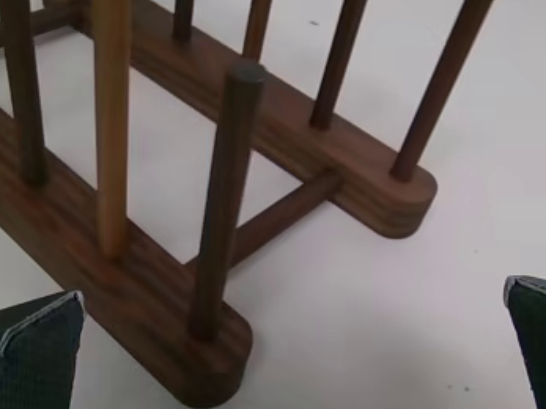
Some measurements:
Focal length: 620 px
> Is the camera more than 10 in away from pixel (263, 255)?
no
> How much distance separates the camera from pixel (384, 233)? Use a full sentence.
The estimated depth of pixel (384, 233) from the camera is 0.231 m.
